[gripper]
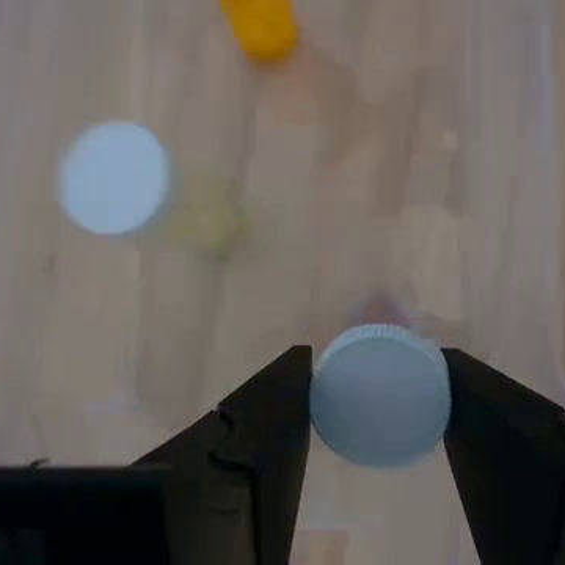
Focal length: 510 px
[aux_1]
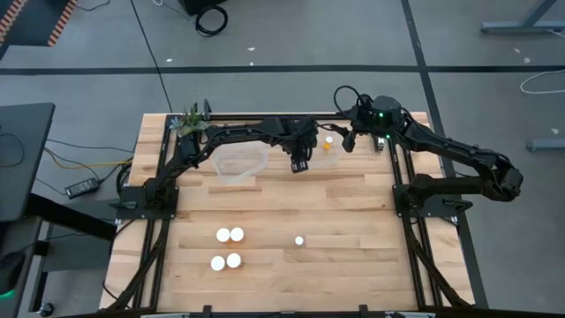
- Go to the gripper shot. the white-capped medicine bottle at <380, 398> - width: 2.4 centimeters.
